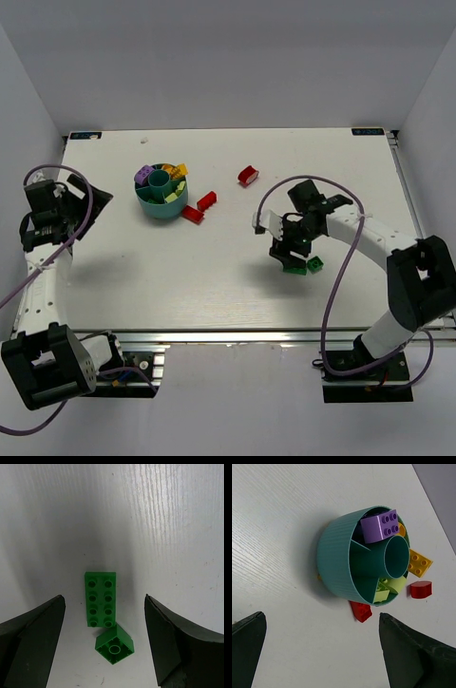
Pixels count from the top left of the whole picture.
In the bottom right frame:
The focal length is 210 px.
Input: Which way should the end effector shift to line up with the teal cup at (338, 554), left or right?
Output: right
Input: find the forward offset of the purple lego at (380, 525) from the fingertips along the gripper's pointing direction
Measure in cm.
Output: 15.3
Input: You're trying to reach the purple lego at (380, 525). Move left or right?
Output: right
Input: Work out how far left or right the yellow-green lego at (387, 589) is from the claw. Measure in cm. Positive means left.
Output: -9.8
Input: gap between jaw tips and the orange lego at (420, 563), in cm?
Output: 24.6
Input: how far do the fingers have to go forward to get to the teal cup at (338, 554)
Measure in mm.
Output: 141
